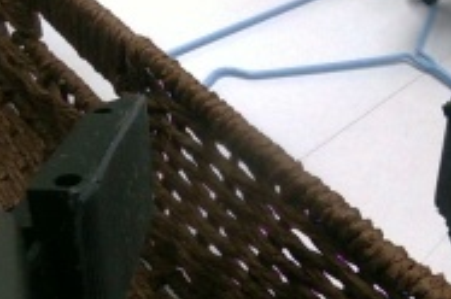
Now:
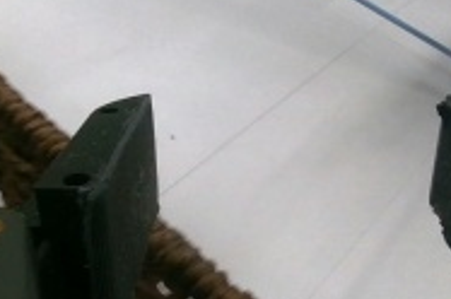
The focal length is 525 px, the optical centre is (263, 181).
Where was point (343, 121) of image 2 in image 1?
[424, 136]
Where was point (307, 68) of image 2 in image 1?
[390, 85]
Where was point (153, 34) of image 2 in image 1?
[249, 46]
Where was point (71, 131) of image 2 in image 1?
hidden
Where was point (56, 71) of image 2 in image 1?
hidden
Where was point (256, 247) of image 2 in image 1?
hidden
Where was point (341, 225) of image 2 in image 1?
[423, 229]
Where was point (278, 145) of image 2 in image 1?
[364, 153]
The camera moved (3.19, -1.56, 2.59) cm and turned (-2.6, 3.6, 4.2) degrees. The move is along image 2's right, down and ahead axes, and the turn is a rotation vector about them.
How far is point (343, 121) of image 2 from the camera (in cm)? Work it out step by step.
In image 1: (424, 136)
Lens distortion: small
Without the rotation = (424, 136) rotated by (2.6, -3.6, -4.2) degrees = (385, 103)
Parallax in x = 385 − 343 = 42 px
Pixels from centre = 385 − 263 = 122 px
Depth = (focal length × move right − pixels from centre × move ahead) / parallax = (525 × 3.19 − 122 × 2.59) / 42 = (1674.75 − 315.98) / 42 = 1358.77 / 42 = 32.4 cm
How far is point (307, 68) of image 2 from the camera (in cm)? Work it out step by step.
In image 1: (390, 85)
Lens distortion: small
Without the rotation = (390, 85) rotated by (2.6, -3.6, -4.2) degrees = (348, 54)
Parallax in x = 348 − 307 = 41 px
Pixels from centre = 348 − 263 = 85 px
Depth = (focal length × move right − pixels from centre × move ahead) / parallax = (525 × 3.19 − 85 × 2.59) / 41 = (1674.75 − 220.15) / 41 = 1454.6 / 41 = 35.5 cm
